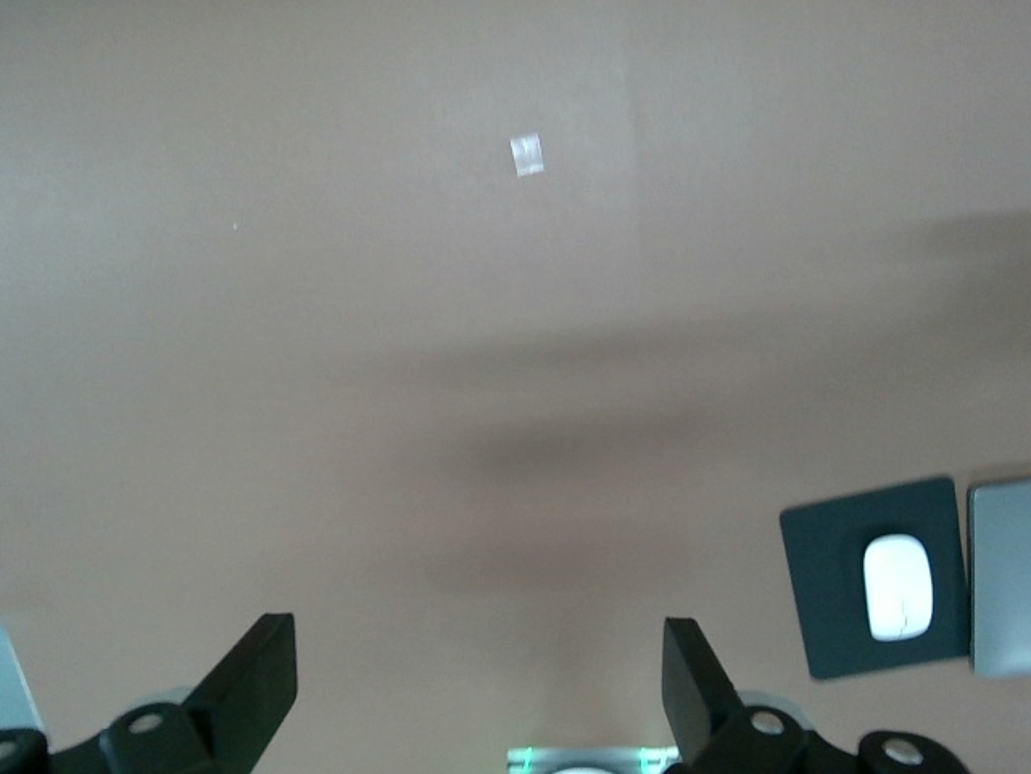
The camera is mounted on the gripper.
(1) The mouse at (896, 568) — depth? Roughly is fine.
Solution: The range from the camera to the mouse at (896, 568) is 60 cm.
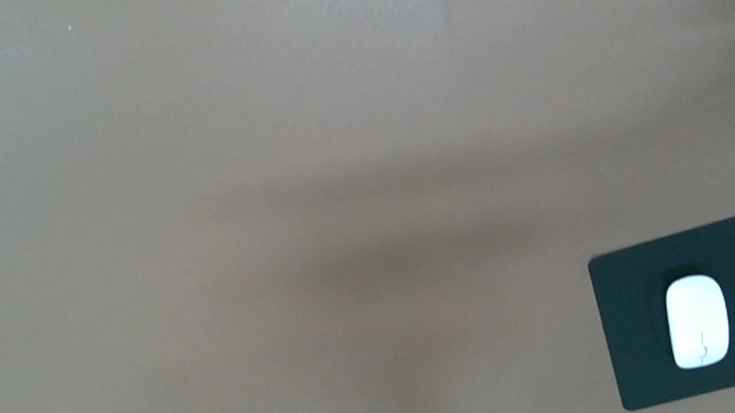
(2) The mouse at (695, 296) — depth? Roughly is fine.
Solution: The range from the camera to the mouse at (695, 296) is 57 cm.
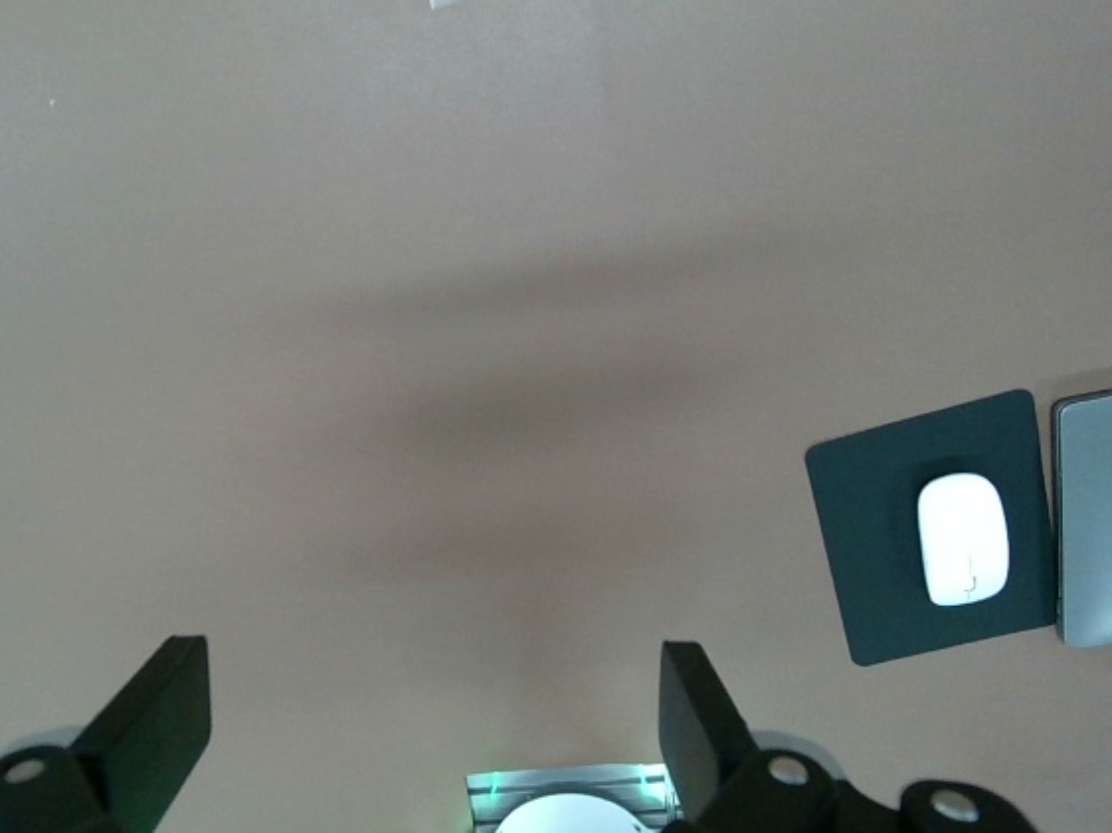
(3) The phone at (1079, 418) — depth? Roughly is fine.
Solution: The range from the camera to the phone at (1079, 418) is 54 cm.
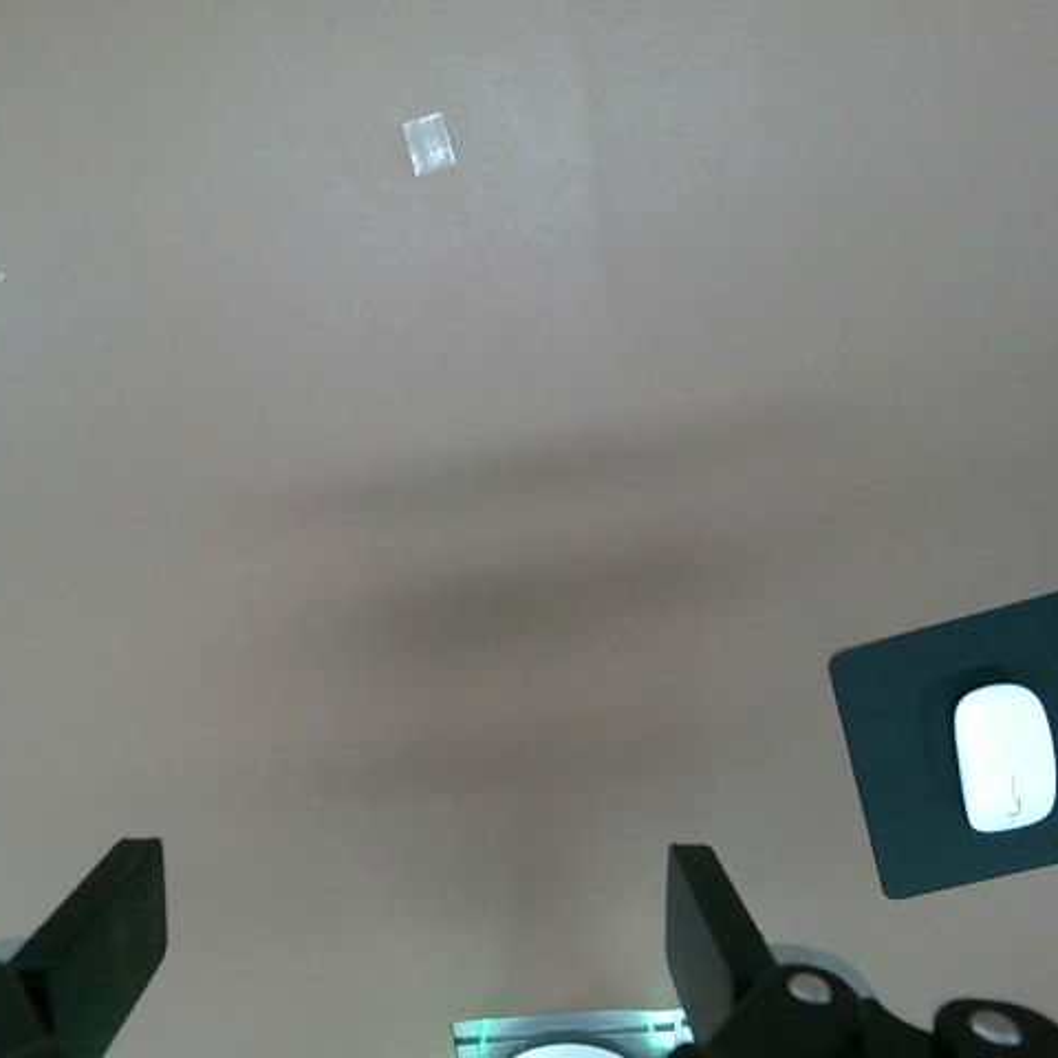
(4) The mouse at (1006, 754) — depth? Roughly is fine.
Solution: The range from the camera to the mouse at (1006, 754) is 57 cm.
